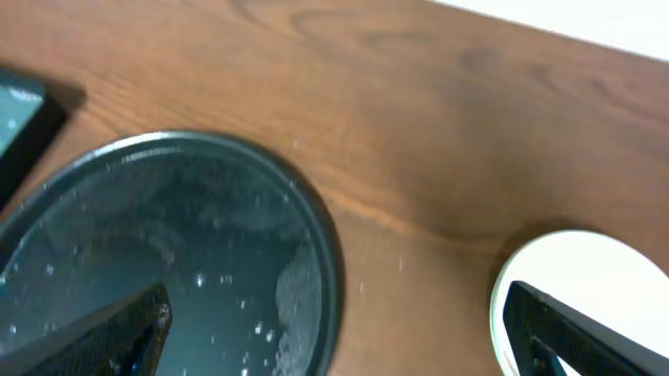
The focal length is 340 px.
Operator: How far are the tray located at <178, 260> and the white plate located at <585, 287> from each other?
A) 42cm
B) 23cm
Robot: A) 42cm
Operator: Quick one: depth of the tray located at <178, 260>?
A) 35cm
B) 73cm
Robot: A) 35cm
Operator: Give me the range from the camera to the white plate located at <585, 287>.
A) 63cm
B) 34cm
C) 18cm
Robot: B) 34cm
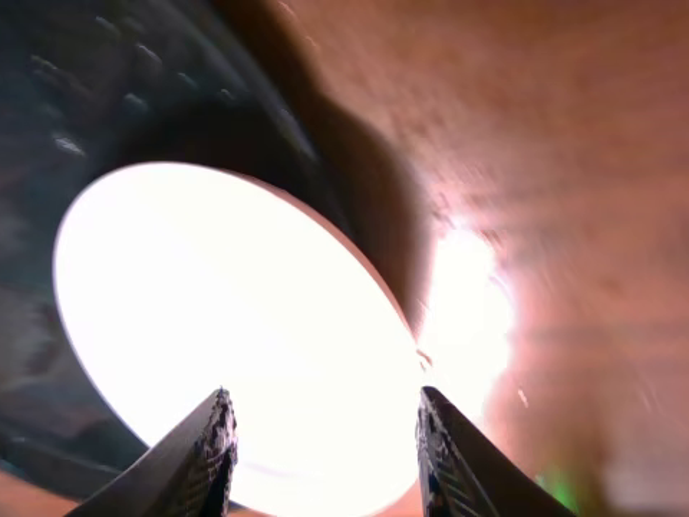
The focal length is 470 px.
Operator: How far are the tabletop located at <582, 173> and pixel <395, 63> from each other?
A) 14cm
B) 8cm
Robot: B) 8cm
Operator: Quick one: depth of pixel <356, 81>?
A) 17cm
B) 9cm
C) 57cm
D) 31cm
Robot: A) 17cm
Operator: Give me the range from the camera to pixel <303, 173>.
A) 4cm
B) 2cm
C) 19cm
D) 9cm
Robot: C) 19cm
